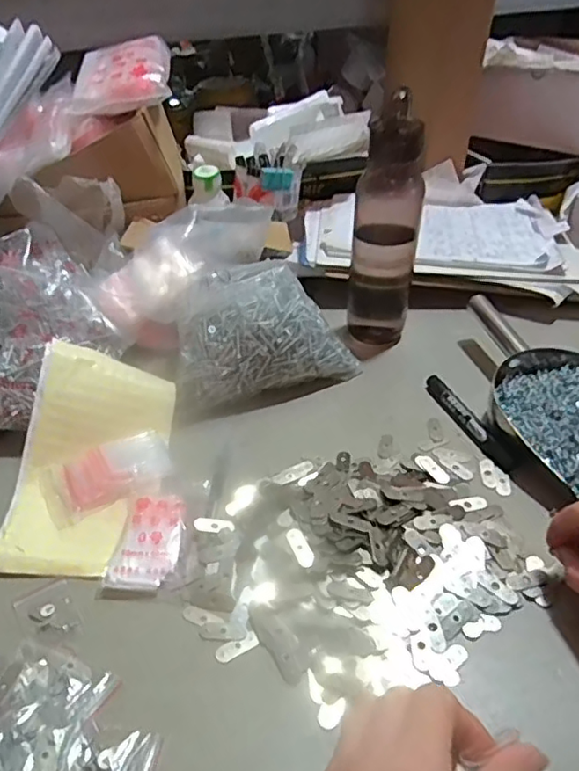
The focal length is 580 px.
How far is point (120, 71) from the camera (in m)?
0.689
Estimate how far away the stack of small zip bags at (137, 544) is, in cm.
46.1
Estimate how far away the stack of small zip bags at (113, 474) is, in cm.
51.9
